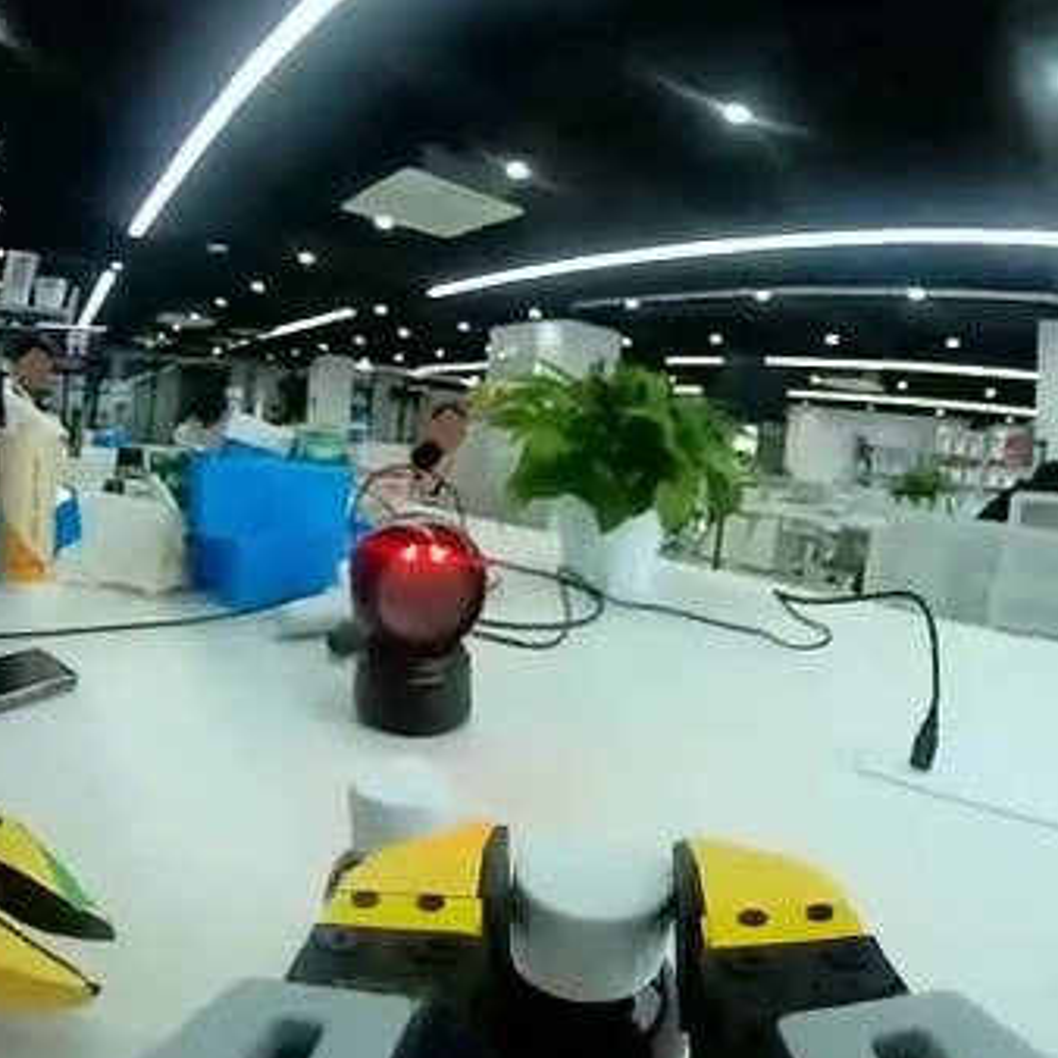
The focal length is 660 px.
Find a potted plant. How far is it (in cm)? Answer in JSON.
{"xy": [627, 452], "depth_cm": 81.3}
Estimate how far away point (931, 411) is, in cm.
462.7
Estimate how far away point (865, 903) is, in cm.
25.6
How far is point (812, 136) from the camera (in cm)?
290.8
